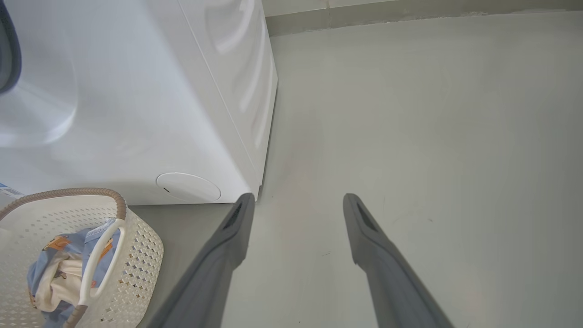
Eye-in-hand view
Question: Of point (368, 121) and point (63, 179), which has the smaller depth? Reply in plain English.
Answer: Closer: point (63, 179)

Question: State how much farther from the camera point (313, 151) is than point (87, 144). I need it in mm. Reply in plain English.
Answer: Estimated 199 millimeters.

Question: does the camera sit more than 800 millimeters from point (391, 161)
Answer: no

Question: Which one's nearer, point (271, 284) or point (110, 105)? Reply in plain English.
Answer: The nearer one is point (110, 105).

